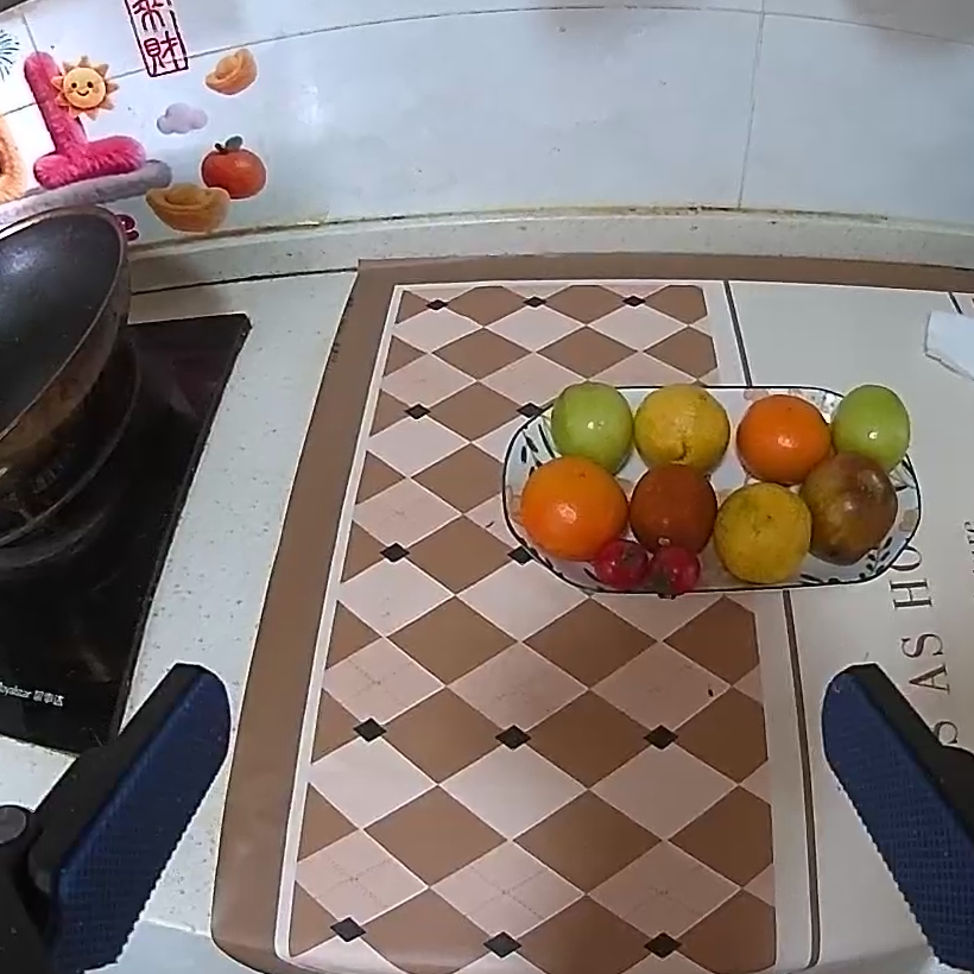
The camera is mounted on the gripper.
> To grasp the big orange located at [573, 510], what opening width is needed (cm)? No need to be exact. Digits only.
6
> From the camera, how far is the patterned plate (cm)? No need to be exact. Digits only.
49
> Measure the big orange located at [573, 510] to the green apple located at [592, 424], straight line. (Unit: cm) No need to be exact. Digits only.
7
